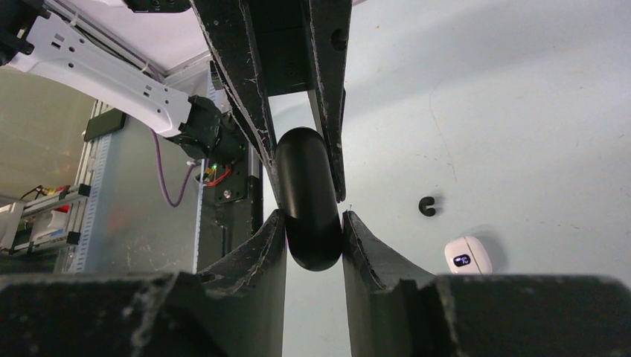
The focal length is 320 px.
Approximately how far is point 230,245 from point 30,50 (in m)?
0.366

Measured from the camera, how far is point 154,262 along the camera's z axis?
62.2cm

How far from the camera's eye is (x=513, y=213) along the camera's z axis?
38.7 centimetres

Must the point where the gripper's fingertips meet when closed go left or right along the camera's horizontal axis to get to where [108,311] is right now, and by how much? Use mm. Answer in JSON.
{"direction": "left", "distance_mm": 21}

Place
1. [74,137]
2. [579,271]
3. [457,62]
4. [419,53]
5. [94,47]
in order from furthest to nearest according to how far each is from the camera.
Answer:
1. [74,137]
2. [419,53]
3. [457,62]
4. [94,47]
5. [579,271]

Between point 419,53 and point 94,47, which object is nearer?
point 94,47

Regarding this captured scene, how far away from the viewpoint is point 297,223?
0.439ft

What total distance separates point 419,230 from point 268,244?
365 millimetres

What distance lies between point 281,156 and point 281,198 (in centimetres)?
1.9

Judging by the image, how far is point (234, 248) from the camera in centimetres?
54.7

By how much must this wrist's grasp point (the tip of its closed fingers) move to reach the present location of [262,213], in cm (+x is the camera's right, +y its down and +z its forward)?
(-9.6, 4.2, 40.5)

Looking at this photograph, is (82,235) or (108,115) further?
(108,115)

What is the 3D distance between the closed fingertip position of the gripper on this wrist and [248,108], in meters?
0.061

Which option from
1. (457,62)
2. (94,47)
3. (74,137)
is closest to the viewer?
(94,47)

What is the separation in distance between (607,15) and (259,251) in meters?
0.560

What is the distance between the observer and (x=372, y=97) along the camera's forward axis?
531mm

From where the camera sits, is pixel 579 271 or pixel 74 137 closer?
pixel 579 271

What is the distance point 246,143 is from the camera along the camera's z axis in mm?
610

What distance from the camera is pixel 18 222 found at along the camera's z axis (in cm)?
85.7

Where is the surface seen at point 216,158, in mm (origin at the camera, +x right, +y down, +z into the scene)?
(-182, -39, 576)

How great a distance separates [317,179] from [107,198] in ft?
2.661

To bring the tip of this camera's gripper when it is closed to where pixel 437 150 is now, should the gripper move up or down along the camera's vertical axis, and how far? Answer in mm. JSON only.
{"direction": "up", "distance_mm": 59}

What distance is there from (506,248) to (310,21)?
1.187ft

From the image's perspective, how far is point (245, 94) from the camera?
14.9 centimetres

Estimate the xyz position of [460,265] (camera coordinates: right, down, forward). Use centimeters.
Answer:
(16.7, 10.0, 37.3)

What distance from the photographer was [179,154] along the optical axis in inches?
27.59

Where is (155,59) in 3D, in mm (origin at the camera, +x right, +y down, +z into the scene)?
(-406, -301, 795)
